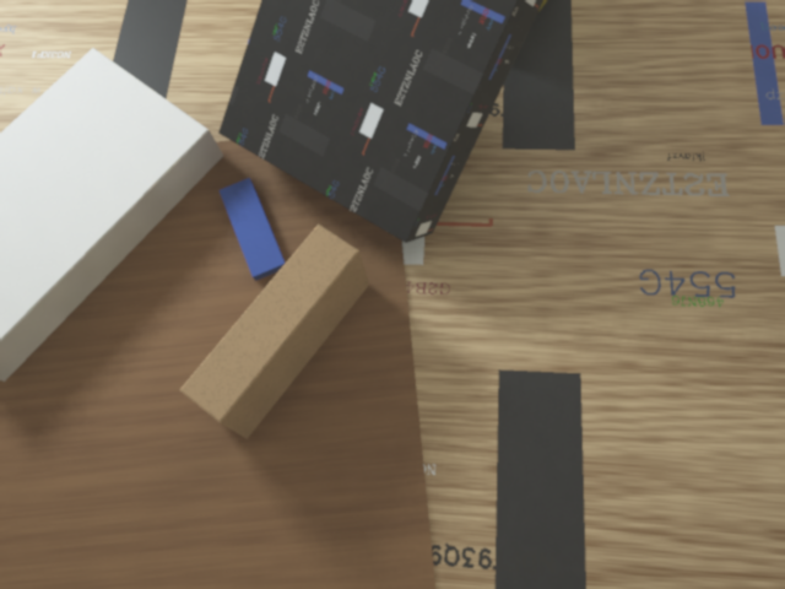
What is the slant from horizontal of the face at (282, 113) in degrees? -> 38
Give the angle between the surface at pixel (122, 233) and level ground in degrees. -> 90
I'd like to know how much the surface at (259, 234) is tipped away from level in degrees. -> 0
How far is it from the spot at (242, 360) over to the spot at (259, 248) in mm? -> 88
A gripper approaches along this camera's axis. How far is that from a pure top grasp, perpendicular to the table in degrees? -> 21
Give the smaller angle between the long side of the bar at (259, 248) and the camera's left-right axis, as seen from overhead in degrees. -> 67
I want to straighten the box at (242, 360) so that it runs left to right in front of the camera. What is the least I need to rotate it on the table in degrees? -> 53
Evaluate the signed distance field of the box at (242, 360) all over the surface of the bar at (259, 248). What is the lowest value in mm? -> 19
